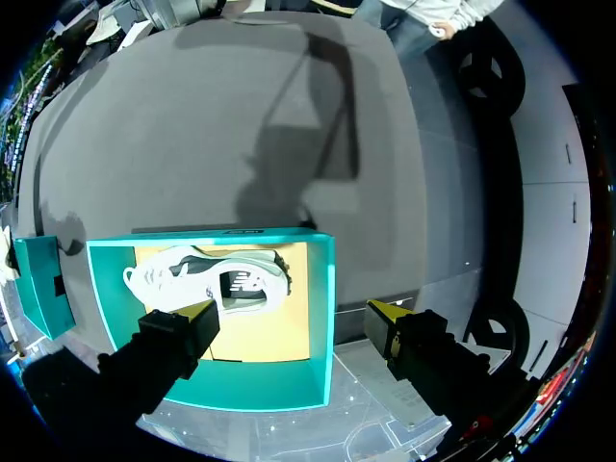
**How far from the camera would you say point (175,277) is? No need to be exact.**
That's 26 centimetres.

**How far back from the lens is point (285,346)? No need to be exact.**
37 centimetres, roughly.

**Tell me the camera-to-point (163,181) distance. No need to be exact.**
Roughly 32 centimetres from the viewpoint.

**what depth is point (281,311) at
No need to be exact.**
Depth: 37 centimetres.

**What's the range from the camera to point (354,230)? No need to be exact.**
38 centimetres from the camera.

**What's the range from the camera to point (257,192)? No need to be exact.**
About 35 centimetres.

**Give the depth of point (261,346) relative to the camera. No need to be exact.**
Maybe 36 centimetres.

